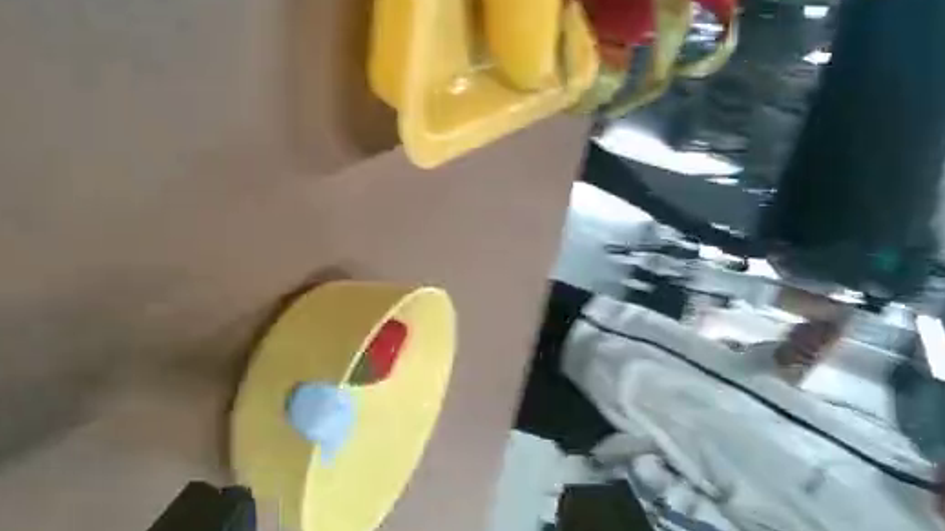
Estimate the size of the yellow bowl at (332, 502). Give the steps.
Actual span ≈ 9.9 cm
Edges: (288, 528), (386, 283)
Span in the image = √((386 - 288)² + (528 - 283)²) = 264 px
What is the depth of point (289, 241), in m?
0.27
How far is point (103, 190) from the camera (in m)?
0.19
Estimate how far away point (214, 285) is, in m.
0.24
